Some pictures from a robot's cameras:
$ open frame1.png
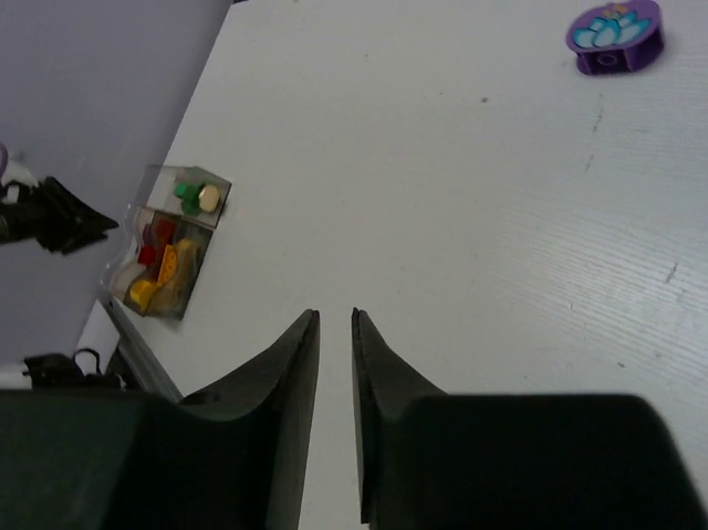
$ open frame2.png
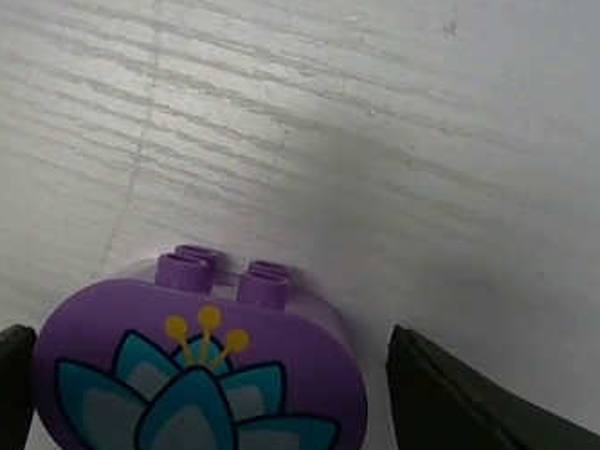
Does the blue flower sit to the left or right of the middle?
left
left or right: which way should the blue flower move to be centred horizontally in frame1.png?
left
